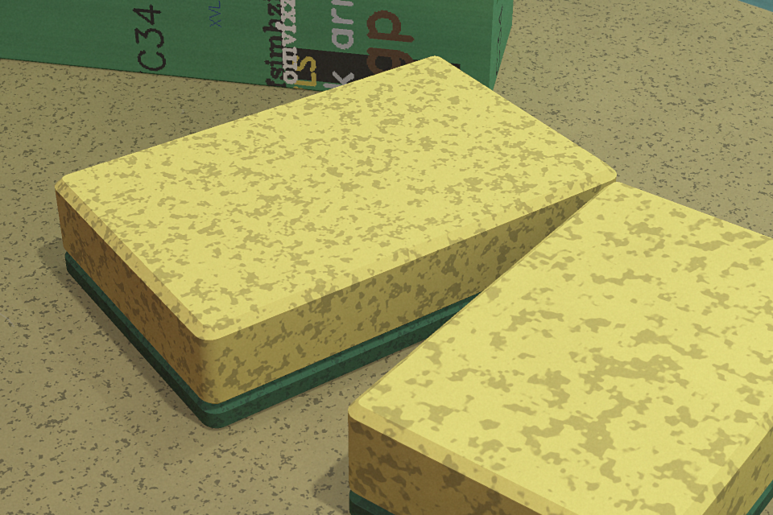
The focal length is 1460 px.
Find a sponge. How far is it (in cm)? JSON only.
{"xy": [316, 231], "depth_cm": 32.6}
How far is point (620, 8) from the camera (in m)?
0.48
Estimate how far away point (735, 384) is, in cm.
28.0
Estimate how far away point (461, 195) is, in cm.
33.8
